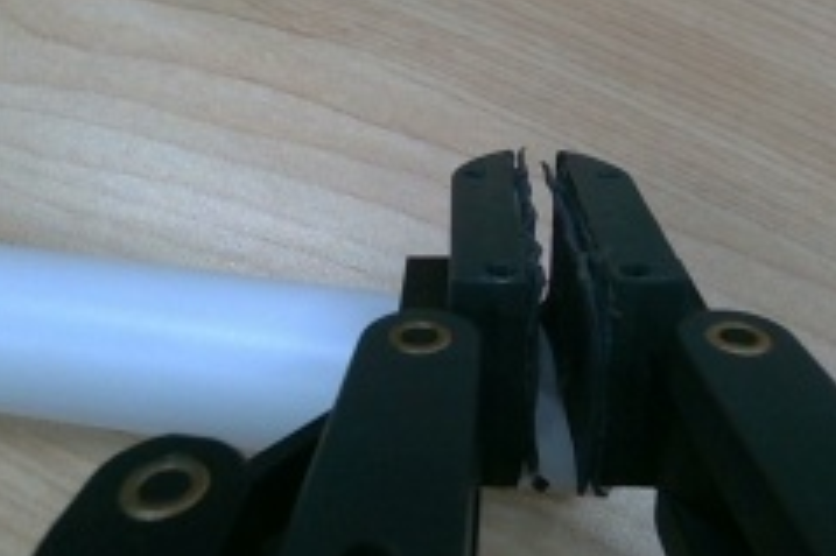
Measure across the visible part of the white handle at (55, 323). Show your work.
Real span ~ 2.4 cm
Endpoints: (44, 417), (64, 257)
Apparent span = sqrt((64 - 44)**2 + (417 - 257)**2) = 161 px
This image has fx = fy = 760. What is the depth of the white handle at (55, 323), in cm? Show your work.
Depth = focal length * real span / apparent span = 760 * 2.4 / 161 = 11.3 cm
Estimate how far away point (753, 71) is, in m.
0.151
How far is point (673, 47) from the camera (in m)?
0.153
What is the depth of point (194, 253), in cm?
13.5
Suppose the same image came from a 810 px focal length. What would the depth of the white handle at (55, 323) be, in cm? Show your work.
Depth = focal length * real span / apparent span = 810 * 2.4 / 161 = 12.1 cm
